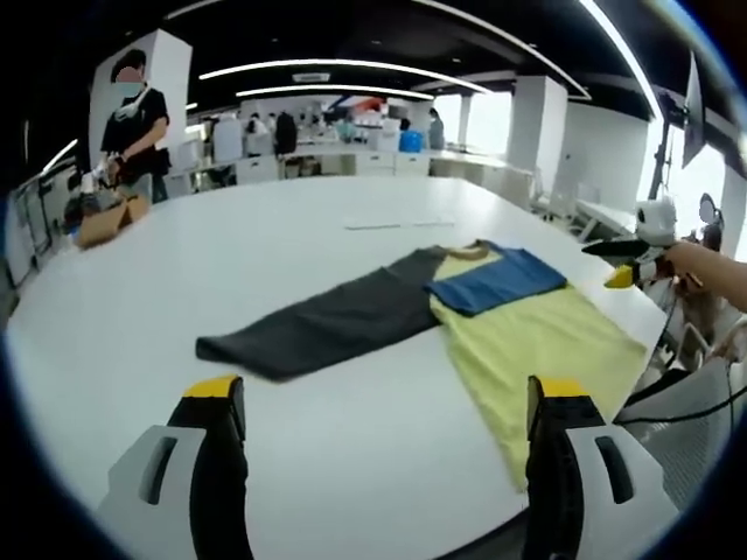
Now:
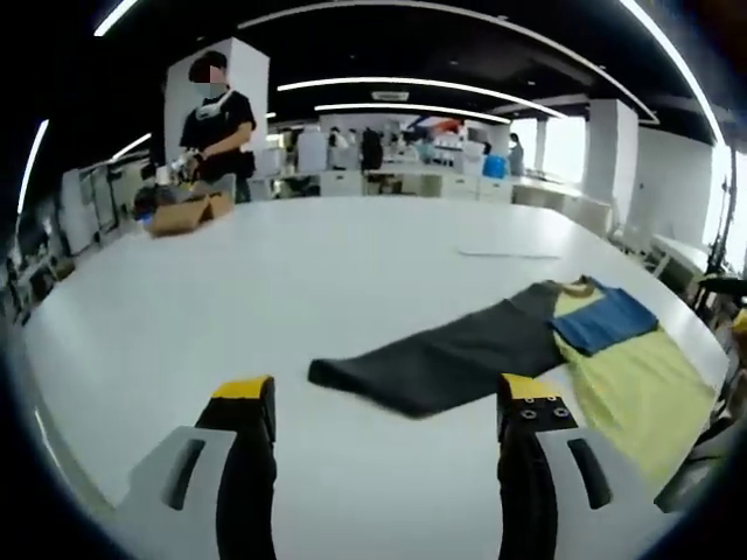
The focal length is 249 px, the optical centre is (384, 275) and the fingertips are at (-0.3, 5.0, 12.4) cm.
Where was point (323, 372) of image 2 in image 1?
[206, 349]
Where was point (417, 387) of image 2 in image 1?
[284, 356]
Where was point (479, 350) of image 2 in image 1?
[347, 318]
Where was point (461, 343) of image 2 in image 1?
[329, 312]
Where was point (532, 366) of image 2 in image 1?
[402, 330]
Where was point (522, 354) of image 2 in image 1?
[392, 318]
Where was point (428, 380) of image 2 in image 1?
[296, 349]
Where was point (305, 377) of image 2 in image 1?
[194, 354]
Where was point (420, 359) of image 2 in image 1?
[290, 330]
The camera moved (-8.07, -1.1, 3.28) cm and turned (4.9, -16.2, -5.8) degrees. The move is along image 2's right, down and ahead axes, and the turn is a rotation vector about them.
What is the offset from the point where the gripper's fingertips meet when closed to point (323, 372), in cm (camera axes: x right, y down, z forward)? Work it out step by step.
Match in image 1: (206, 349)
Lens distortion: too large to triangulate
Depth ≈ 24.3 cm
Right of the camera ≈ -6.4 cm
Down from the camera ≈ 10.2 cm
Offset = (right, down, depth) - fingertips = (-6.4, 10.2, 24.3) - (-0.3, 5.0, 12.4) = (-6.1, 5.2, 11.9) cm
Would closing now pinch that exact spot? no
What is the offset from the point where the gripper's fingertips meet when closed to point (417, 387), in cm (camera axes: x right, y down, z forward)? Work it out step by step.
Match in image 1: (284, 356)
Lens distortion: too large to triangulate
Depth ≈ 23.1 cm
Right of the camera ≈ 3.3 cm
Down from the camera ≈ 11.3 cm
Offset = (right, down, depth) - fingertips = (3.3, 11.3, 23.1) - (-0.3, 5.0, 12.4) = (3.6, 6.3, 10.7) cm
Would closing now pinch that exact spot? no
